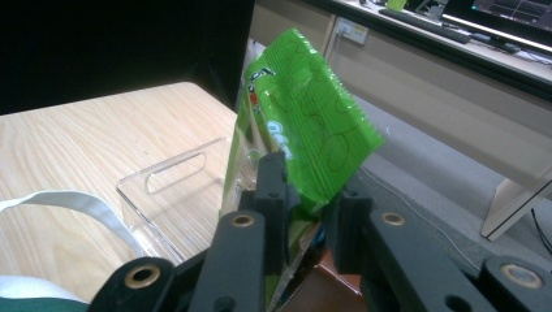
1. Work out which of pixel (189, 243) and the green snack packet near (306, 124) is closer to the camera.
The green snack packet near (306, 124).
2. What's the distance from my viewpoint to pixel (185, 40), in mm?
Pixel (185, 40) sits about 1399 millimetres away.
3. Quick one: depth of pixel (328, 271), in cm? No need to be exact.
Maybe 11 centimetres.
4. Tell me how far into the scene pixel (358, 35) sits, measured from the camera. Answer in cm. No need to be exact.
That's 143 centimetres.
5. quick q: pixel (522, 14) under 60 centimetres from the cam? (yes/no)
no
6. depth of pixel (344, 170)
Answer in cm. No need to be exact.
8 centimetres.
